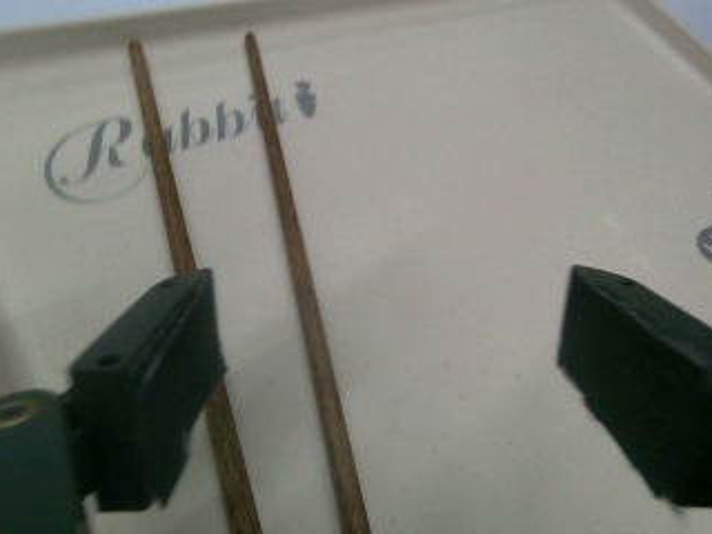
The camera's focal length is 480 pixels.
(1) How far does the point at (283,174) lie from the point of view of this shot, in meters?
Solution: About 0.168 meters from the camera.
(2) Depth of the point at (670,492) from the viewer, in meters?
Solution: 0.072 meters from the camera.
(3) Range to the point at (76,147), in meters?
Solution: That's 0.152 meters.
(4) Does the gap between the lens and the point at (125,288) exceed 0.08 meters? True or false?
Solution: true
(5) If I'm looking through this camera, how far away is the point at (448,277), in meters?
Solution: Estimated at 0.168 meters.
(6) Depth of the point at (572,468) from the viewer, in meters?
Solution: Somewhere near 0.146 meters.
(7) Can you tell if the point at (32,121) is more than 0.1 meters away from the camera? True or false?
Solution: true
